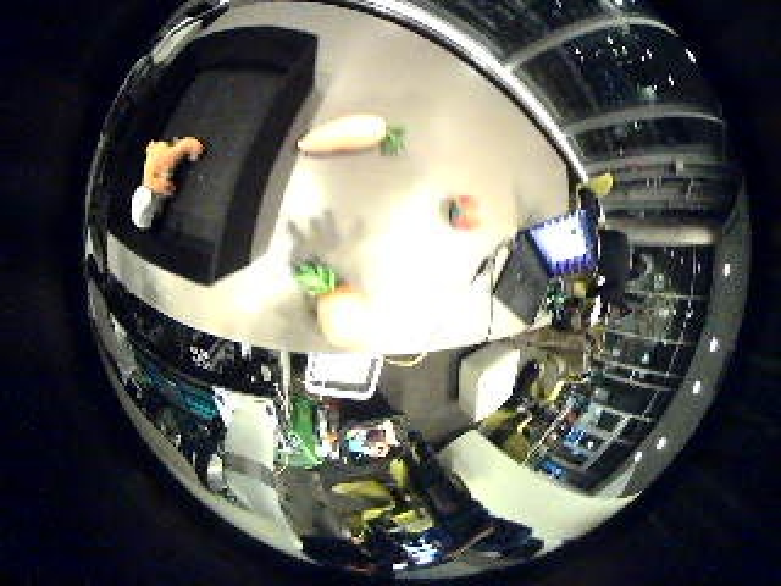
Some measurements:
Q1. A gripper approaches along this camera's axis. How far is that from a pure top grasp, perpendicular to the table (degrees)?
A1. about 26 deg

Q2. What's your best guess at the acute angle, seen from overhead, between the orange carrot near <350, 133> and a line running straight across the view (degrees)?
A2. about 14 deg

